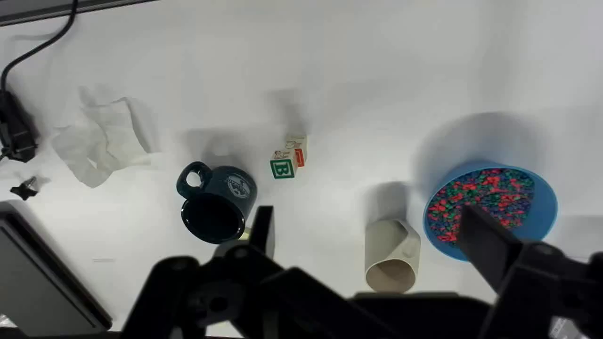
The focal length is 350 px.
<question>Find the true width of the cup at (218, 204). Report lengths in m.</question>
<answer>0.125 meters</answer>
